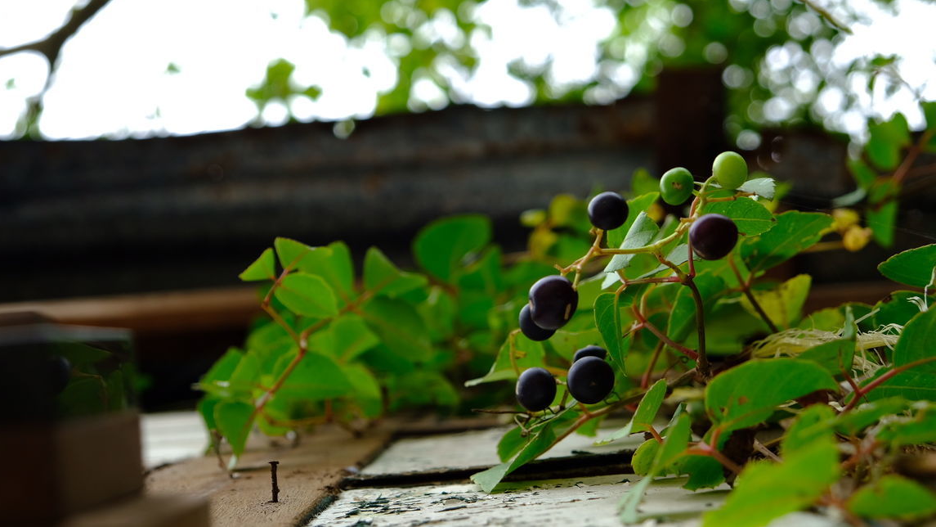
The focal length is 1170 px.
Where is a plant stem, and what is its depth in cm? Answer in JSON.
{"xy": [751, 296], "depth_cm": 29.5}
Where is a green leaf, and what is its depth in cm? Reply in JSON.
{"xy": [761, 389], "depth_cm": 22.6}
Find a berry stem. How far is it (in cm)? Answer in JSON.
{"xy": [700, 325], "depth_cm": 25.5}
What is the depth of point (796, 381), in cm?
22.4
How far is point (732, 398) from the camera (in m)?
0.227
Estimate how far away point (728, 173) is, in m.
0.254
